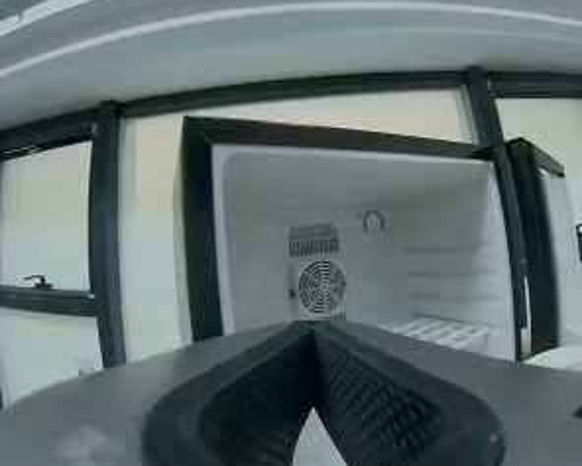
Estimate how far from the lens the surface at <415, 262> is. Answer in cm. Roughly 50.2 centimetres.
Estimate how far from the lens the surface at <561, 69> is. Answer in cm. Roughly 100.0 centimetres.
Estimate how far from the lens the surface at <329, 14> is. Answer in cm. Roughly 85.0 centimetres.
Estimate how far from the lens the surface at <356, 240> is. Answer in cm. Roughly 50.3 centimetres.
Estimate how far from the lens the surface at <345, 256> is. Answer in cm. Roughly 49.2 centimetres.
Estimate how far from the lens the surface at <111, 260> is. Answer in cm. Roughly 114.4 centimetres.
